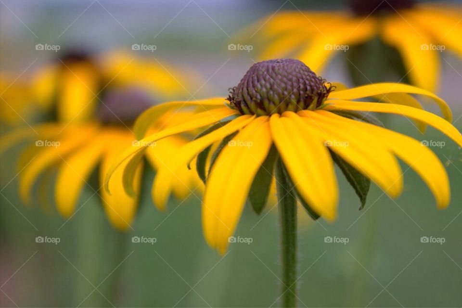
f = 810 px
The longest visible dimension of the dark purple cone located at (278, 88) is 2 cm.
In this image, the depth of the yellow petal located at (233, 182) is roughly 13 cm.
